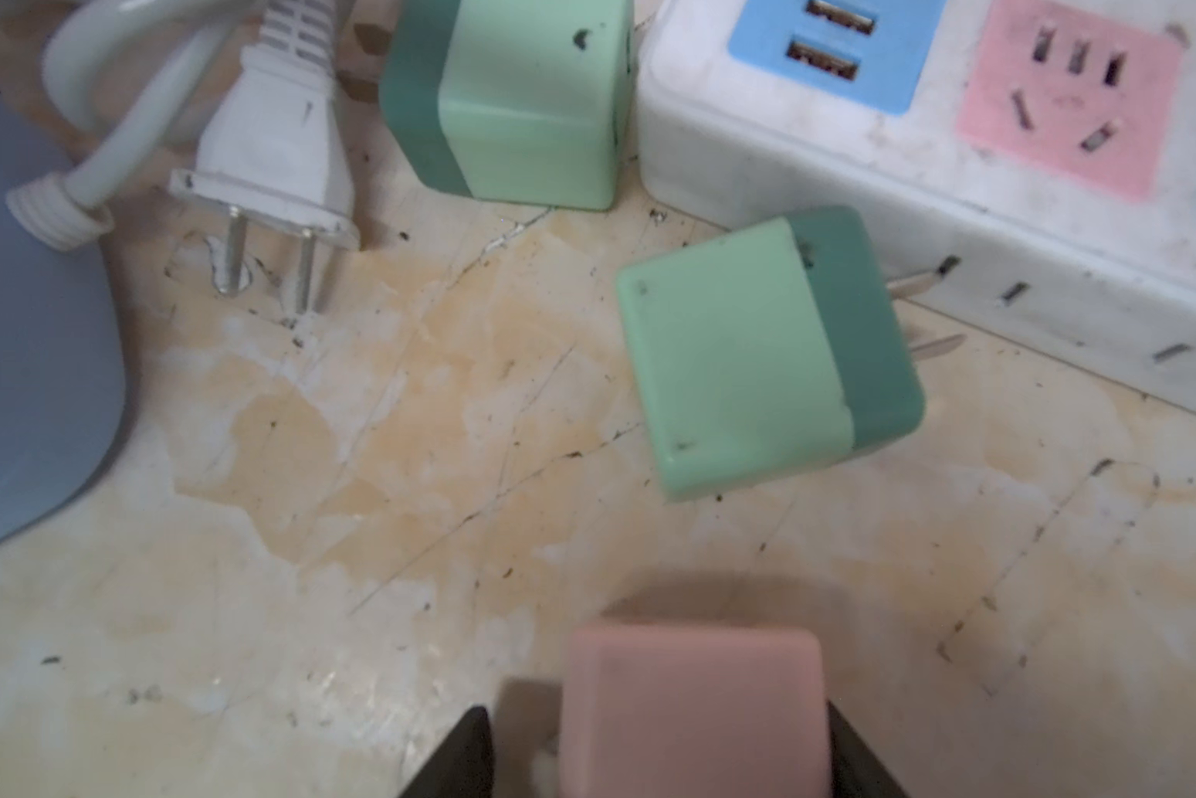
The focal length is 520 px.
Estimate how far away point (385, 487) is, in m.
0.109
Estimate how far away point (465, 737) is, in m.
0.082
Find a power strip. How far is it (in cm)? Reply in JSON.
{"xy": [1150, 234], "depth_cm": 8.5}
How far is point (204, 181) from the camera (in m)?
0.096
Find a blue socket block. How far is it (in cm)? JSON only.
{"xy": [841, 41], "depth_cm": 9.4}
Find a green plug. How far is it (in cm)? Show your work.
Position in the image: (774, 372)
Edges: (640, 394), (893, 311)
Size in the image = √((893 − 640)² + (394 − 311)²) = 266 px
Actual size ≈ 4.4 cm
Depth = focal length × actual size ÷ size in the image = 520 × 4.4 ÷ 266 = 8.6 cm
